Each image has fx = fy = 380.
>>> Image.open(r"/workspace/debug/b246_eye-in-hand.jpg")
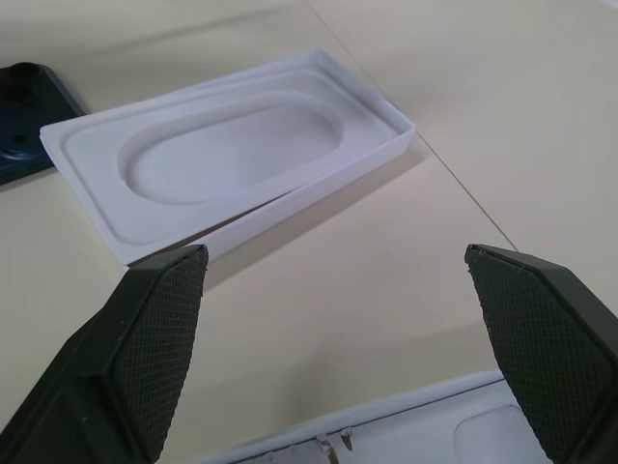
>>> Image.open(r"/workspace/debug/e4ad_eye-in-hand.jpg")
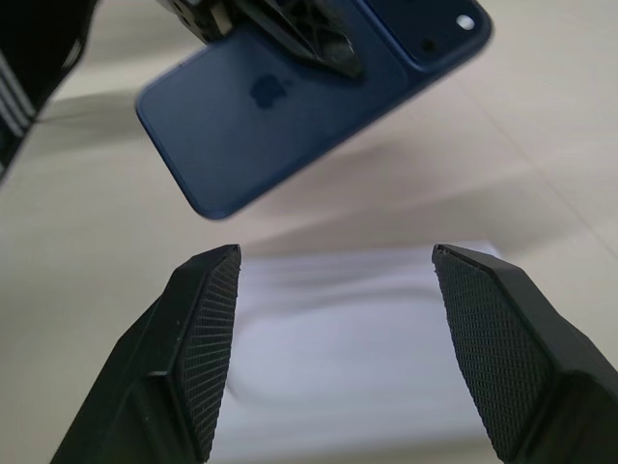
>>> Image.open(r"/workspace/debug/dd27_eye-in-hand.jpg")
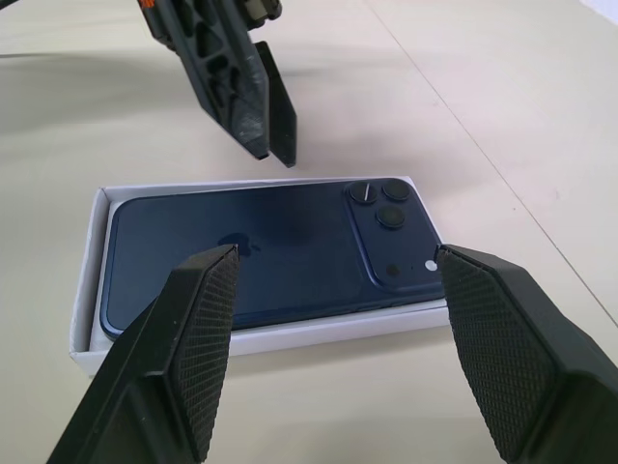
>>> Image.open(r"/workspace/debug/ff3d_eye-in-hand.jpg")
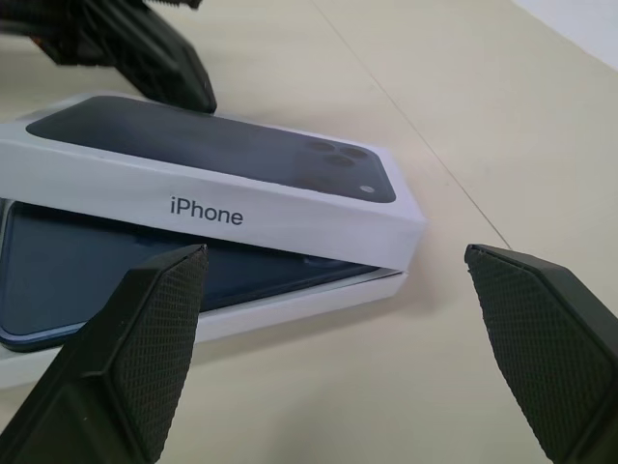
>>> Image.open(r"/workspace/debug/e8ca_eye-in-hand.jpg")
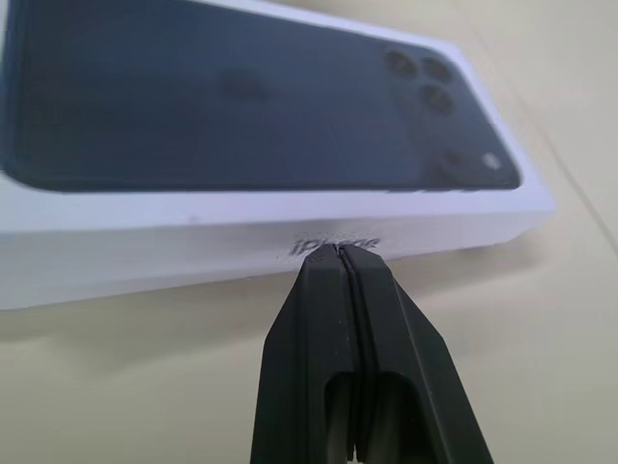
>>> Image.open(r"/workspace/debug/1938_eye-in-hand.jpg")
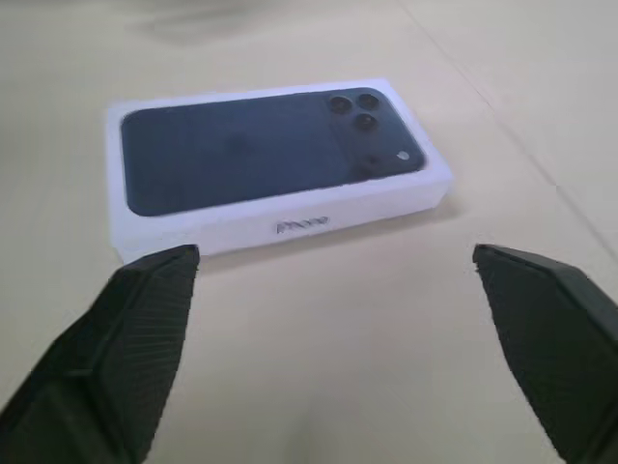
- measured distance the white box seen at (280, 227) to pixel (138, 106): 0.103 meters
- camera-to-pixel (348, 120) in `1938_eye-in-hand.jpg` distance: 0.226 meters
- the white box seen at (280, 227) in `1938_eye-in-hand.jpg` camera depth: 0.193 meters
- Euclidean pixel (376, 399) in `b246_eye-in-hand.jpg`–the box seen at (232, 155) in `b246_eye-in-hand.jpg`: 0.143 meters
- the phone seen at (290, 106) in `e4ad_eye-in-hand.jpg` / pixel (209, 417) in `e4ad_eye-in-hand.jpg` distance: 0.119 meters
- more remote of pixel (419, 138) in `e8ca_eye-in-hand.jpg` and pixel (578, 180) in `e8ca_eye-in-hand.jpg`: pixel (578, 180) in `e8ca_eye-in-hand.jpg`
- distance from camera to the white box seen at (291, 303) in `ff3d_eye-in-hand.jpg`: 0.159 meters
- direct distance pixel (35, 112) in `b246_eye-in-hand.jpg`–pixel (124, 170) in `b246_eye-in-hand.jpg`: 0.060 meters
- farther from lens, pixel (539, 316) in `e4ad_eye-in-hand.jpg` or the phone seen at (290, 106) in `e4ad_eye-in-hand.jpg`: the phone seen at (290, 106) in `e4ad_eye-in-hand.jpg`
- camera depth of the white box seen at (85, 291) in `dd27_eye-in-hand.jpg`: 0.159 meters
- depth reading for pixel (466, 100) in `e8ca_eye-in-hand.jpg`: 0.144 meters
